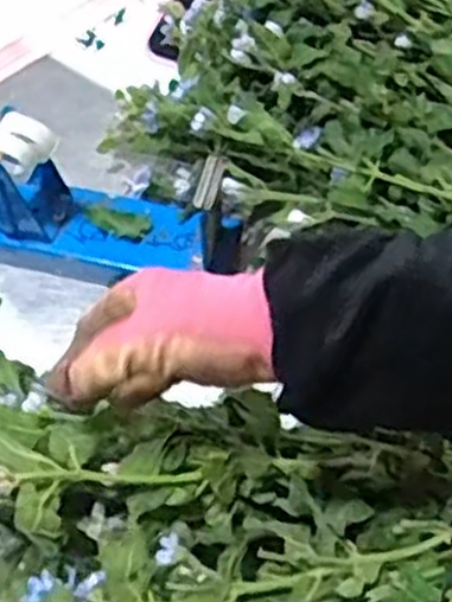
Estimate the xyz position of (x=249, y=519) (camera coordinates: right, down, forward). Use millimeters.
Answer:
(13, 115, 499)

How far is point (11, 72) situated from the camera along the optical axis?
0.727 m

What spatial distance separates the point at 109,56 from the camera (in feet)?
2.422

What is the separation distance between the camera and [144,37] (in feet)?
2.446

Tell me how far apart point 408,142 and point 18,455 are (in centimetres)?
33.0

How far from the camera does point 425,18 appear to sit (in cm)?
64.3

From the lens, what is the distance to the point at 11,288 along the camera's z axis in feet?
2.132

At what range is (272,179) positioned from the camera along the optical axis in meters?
0.637

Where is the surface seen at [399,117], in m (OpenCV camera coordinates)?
(0.128, -0.136, 0.647)

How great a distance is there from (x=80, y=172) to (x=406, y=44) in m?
0.273

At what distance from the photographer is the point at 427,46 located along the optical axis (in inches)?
25.26

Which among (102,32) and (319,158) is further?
(102,32)

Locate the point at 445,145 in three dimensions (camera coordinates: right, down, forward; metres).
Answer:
(0.161, -0.114, 0.641)

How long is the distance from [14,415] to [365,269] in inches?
9.24

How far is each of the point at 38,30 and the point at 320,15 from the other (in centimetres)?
24.0

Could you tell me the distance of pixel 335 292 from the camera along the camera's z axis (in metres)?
0.394

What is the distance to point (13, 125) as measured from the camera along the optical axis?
567mm

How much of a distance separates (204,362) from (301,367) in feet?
0.152

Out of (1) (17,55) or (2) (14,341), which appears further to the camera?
(1) (17,55)

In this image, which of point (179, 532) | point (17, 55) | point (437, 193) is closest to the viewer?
point (179, 532)

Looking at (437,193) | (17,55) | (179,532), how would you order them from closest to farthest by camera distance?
(179,532), (437,193), (17,55)

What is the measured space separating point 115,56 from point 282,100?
0.171m

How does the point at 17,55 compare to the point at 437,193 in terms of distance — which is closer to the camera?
the point at 437,193
